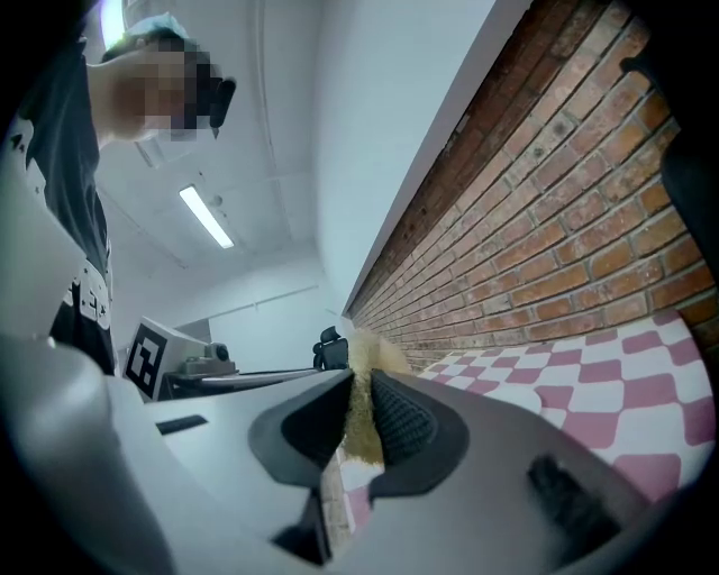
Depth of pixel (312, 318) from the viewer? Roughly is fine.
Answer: approximately 10 ft
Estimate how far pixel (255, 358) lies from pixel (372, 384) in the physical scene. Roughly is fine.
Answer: approximately 11 ft
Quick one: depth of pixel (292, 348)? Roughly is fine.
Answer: approximately 9 ft
